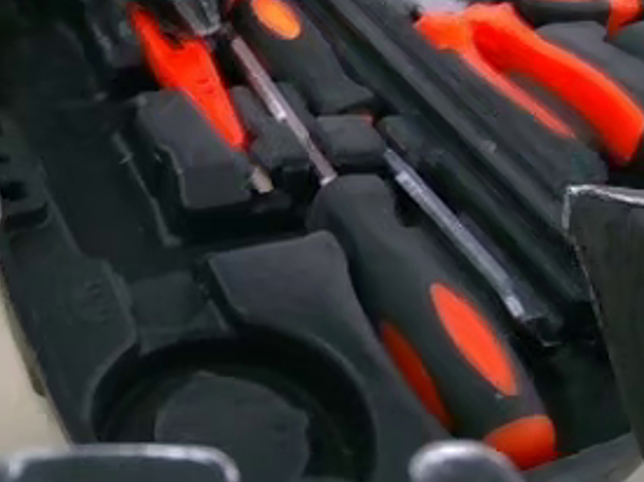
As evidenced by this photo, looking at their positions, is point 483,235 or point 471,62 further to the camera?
point 471,62

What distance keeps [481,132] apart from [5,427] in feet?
0.52

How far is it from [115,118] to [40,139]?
0.088 feet

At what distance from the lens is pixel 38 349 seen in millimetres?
191

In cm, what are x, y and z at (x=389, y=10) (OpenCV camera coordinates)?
(2.4, -8.2, 32.7)

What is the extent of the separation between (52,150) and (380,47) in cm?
11.4

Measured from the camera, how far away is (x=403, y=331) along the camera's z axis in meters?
0.22

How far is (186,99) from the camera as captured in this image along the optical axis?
0.27m

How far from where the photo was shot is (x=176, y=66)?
0.28 metres

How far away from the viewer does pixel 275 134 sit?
26.8 centimetres

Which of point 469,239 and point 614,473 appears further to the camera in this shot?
point 469,239

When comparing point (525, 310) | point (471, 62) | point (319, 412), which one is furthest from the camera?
point (471, 62)

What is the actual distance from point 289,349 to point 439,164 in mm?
88

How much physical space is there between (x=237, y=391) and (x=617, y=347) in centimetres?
11.6

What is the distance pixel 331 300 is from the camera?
0.22 m

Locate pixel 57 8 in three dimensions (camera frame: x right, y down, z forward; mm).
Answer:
(-92, -81, 310)

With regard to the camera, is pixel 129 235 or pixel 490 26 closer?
pixel 129 235

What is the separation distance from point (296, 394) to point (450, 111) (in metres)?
0.12

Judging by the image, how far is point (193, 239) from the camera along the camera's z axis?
0.25 meters

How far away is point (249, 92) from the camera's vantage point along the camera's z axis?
0.28 metres

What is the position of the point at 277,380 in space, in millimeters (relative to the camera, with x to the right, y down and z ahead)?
(-10, 31, 209)

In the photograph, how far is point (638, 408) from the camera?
0.313ft

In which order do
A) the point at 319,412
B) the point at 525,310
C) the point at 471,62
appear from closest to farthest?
1. the point at 319,412
2. the point at 525,310
3. the point at 471,62
